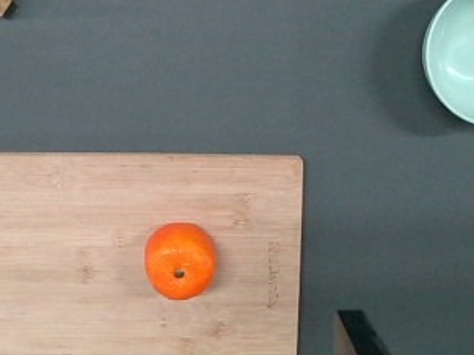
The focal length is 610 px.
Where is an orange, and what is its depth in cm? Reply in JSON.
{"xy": [181, 256], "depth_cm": 54.7}
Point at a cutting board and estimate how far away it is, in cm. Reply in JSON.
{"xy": [69, 310], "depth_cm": 61.2}
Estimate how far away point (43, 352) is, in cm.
61.8
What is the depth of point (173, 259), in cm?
54.7
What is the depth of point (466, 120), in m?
0.559
